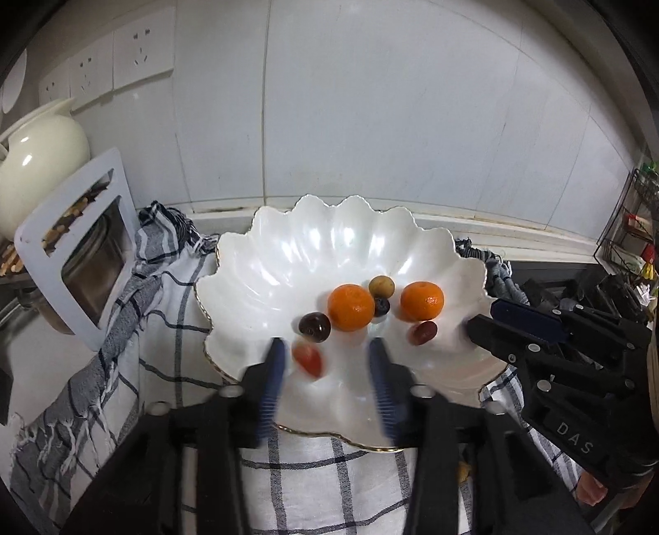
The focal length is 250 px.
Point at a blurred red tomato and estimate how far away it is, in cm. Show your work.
Position in the image: (308, 360)
Edges: (299, 365), (320, 351)
Apparent size = √((320 - 299)² + (365 - 351)²) = 25 px
Real size ≈ 2.2 cm
Depth = focal length · real size / apparent size = 250 · 2.2 / 25 = 22.0 cm
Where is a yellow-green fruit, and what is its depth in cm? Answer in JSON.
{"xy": [381, 287], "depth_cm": 26.5}
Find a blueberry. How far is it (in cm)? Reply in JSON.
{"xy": [381, 307], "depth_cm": 25.6}
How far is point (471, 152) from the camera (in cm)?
29.0
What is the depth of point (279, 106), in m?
0.233
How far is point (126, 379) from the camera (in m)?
0.172
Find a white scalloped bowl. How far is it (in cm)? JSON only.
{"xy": [288, 264], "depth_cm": 28.0}
